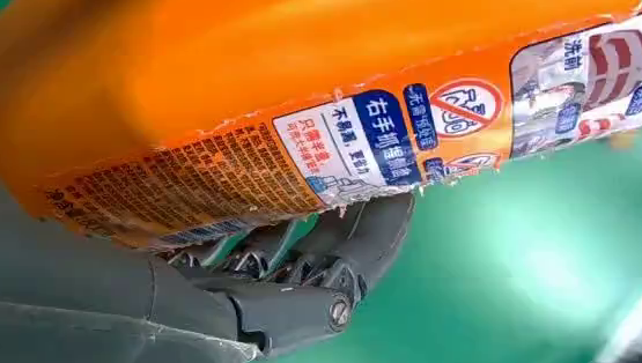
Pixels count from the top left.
the spot at (552, 236)-to-spot at (603, 281) depth gap (mm) = 118
the spot at (573, 172)-to-spot at (598, 294) depth gap (mm) = 149
estimated 3D distance, the spot at (603, 281) to the spot at (552, 236) (mm) = 176
